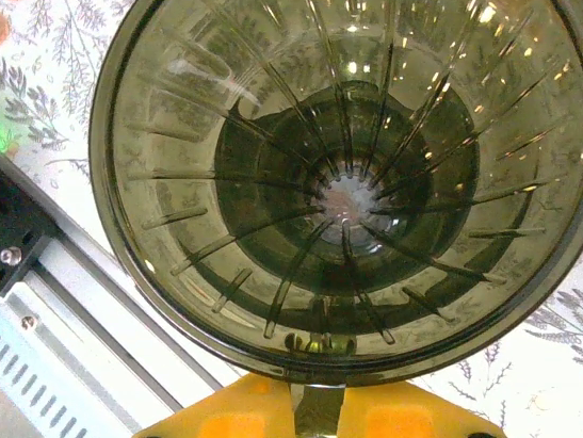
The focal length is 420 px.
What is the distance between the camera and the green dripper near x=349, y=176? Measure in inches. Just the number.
7.1

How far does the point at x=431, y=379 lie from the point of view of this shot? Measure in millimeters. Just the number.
238

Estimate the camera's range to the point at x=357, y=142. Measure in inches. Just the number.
6.8

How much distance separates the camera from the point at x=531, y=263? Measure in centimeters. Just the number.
8.7

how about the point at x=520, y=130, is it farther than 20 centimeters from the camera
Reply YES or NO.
NO

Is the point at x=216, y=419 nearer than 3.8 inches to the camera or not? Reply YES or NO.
YES

